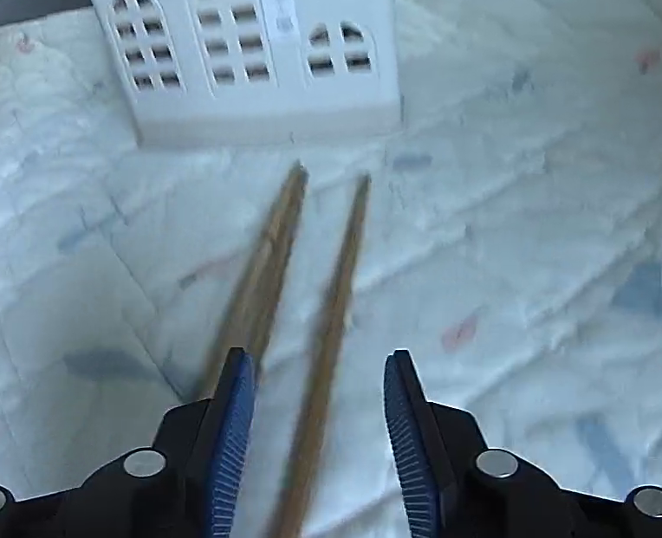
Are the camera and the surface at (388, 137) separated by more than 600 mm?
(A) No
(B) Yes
A

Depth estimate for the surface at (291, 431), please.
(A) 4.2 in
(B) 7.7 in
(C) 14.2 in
B

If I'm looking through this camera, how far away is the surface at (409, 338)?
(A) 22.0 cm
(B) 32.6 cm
A

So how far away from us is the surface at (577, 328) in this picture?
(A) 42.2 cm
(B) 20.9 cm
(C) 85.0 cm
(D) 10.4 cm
B

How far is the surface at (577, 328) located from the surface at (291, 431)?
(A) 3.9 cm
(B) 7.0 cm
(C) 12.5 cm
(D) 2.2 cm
C

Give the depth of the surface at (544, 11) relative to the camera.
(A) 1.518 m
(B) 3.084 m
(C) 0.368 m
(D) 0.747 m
C

